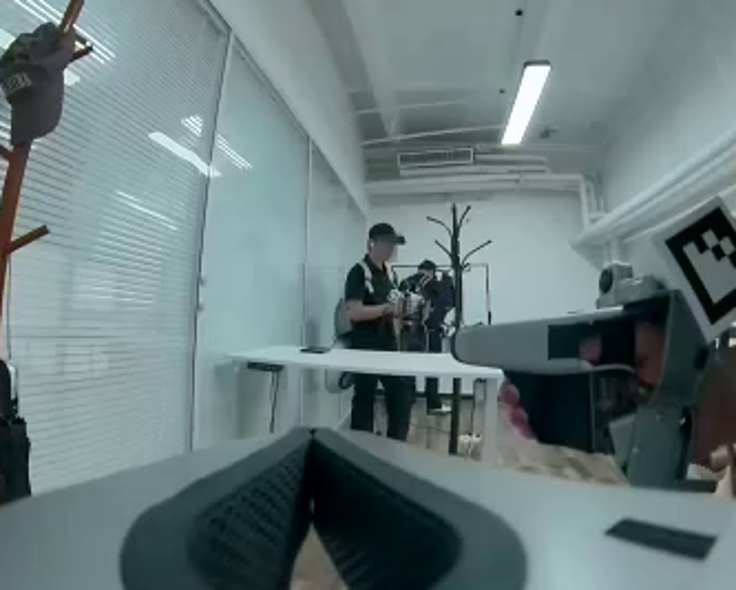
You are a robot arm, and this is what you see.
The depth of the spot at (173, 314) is 1.01 meters.
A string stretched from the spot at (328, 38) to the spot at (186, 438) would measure 3.35 meters.
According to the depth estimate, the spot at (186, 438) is 1.07 meters from the camera.
